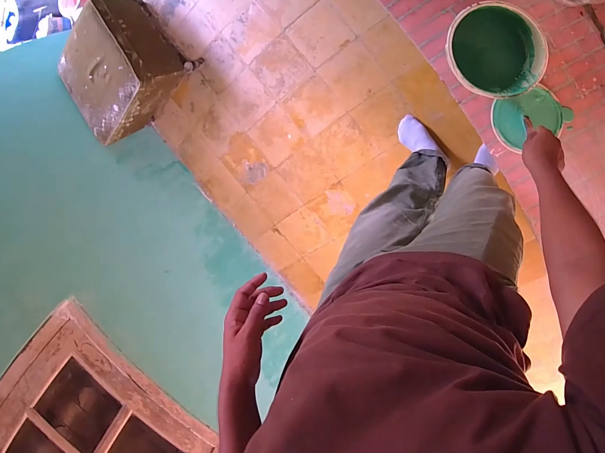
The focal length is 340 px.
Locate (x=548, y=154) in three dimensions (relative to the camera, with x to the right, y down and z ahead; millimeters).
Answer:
(393, -131, 448)

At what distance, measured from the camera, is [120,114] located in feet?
3.96

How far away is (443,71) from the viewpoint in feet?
2.19

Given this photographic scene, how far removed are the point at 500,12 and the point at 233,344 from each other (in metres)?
1.11

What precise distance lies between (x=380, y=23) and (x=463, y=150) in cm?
53.5

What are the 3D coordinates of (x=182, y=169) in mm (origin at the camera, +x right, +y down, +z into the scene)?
(-596, -281, 1600)

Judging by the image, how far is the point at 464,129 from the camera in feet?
3.45

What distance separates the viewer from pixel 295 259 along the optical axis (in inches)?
64.62

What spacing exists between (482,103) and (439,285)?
50.0cm

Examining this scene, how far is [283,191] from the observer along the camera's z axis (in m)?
1.49

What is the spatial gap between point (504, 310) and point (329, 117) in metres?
1.02

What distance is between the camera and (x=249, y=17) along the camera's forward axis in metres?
1.15

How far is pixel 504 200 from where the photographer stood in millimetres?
591

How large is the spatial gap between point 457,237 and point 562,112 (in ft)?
1.52

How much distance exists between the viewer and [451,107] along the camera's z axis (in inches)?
40.74

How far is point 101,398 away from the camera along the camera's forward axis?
0.92 meters

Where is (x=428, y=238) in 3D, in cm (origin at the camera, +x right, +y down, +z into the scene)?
(20.6, 1.8, 53.8)

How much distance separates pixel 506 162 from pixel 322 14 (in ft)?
2.69
